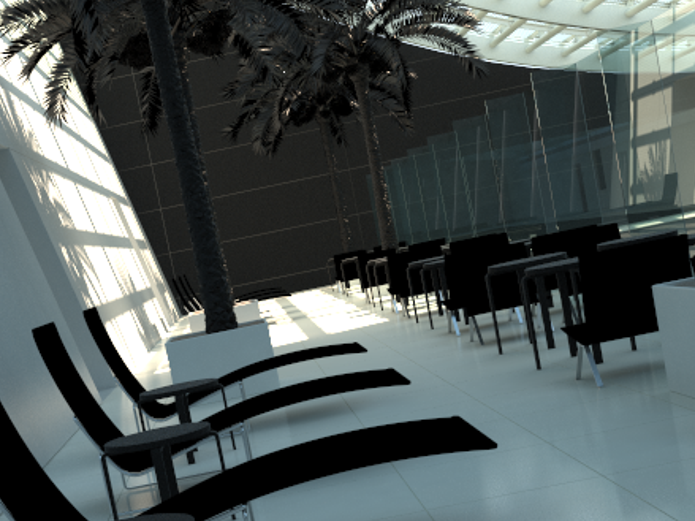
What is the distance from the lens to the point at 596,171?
16099 millimetres

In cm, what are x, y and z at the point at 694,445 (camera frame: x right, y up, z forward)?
(164, -90, 676)

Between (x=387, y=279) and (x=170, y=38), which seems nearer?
(x=170, y=38)

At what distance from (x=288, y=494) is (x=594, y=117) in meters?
9.29

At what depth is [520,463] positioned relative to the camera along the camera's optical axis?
23.4ft

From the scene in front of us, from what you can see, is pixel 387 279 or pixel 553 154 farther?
pixel 387 279

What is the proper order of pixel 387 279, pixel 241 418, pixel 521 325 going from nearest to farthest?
pixel 241 418 → pixel 521 325 → pixel 387 279

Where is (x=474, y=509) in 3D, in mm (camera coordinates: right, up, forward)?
(567, -1118, 6215)

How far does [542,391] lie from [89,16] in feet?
16.4

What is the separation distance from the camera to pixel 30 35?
18.1 m

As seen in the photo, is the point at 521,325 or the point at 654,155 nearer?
the point at 654,155

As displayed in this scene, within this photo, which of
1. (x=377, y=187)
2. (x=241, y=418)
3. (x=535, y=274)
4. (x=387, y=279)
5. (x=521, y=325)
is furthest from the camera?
(x=377, y=187)

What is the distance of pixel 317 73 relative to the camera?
26830mm

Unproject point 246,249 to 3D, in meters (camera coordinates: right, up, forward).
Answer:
(-2.80, 0.28, 38.21)

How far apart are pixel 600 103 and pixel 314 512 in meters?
9.53

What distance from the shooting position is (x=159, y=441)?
6.70 meters

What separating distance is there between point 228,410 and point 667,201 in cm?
628

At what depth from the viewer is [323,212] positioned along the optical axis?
38379mm

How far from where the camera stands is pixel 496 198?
2184 centimetres

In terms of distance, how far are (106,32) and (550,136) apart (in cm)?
563

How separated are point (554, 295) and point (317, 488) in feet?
36.5

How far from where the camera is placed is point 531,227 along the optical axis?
1900 centimetres

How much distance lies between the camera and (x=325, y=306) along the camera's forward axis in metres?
27.3
